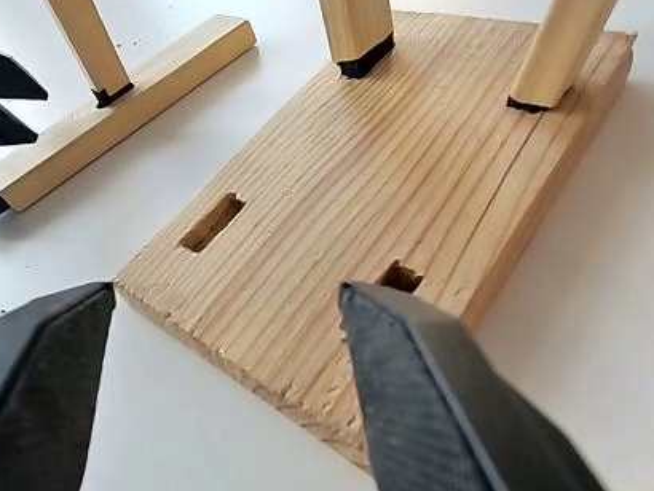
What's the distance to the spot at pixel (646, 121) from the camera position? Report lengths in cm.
23.2 centimeters
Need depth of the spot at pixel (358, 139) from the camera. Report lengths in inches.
9.1 inches
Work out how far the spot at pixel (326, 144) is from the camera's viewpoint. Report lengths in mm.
234 millimeters
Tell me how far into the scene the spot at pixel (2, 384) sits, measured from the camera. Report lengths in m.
0.056 meters
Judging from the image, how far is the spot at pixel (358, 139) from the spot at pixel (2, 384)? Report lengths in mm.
196 millimeters
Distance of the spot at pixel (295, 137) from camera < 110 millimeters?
Nope
